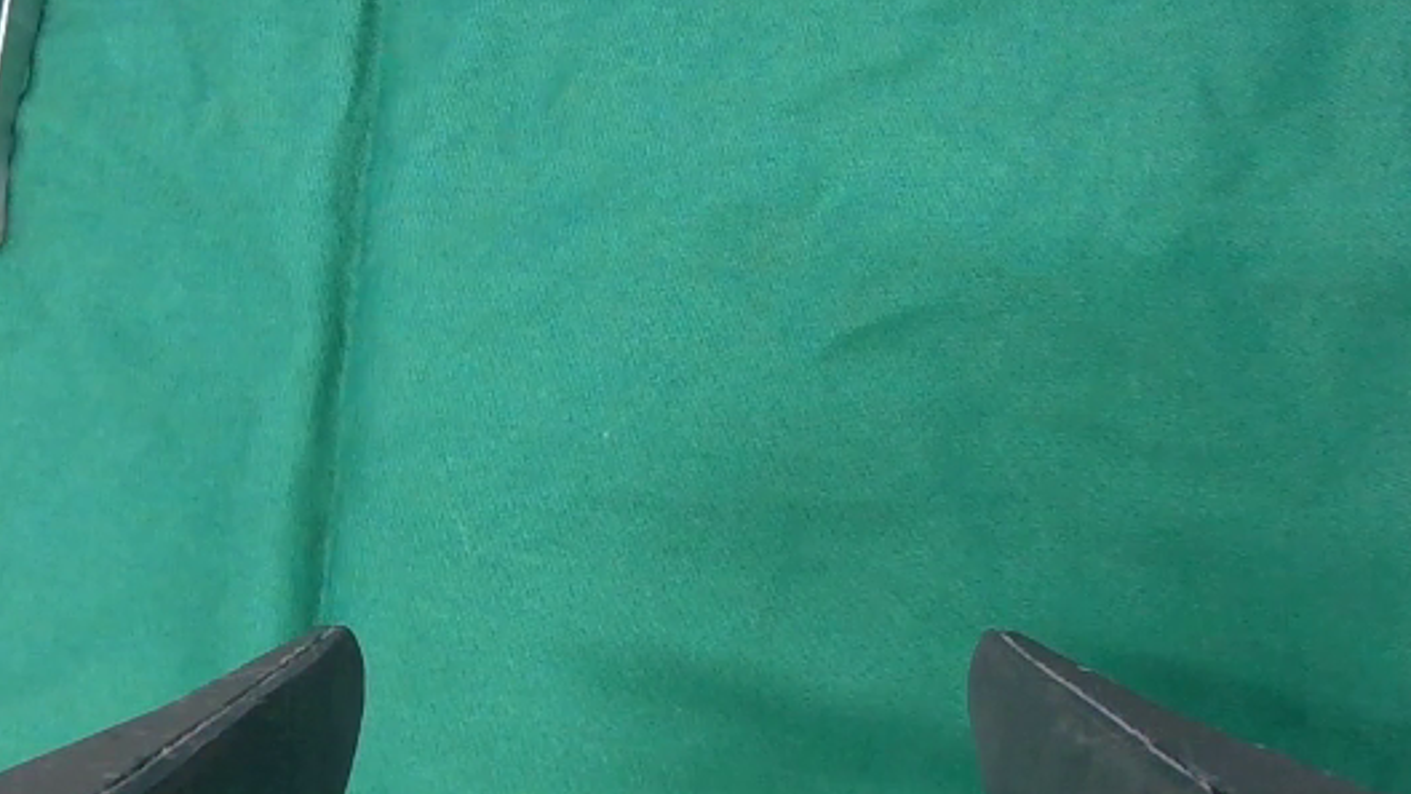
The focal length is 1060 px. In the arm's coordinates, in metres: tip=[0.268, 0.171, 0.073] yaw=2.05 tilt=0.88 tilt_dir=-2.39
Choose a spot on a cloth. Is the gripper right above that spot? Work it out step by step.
Cloth: pixel (680, 300)
Where the gripper would land: (758, 586)
Offset right in the picture ≈ -0.017 m
Offset up in the picture ≈ 0.059 m
Picture right, in the arm's axes = (cos(yaw), sin(yaw)) = (cos(2.05), sin(2.05)) = (-0.461, 0.887)
Picture up, in the arm's axes = (-sin(yaw), cos(yaw)) = (-0.887, -0.461)
Move = offset right * picture right + offset up * picture up = -0.017 * (-0.461, 0.887) + 0.059 * (-0.887, -0.461) = (-0.044, -0.042) m
Goal = tip + move = (0.268, 0.171) + (-0.044, -0.042) = (0.224, 0.129) m
Distance to move = sqrt((-0.044)^2 + (-0.042)^2) = 0.061 m
Lined up (within 0.02 m)? 0.061 >= 0.02, so no
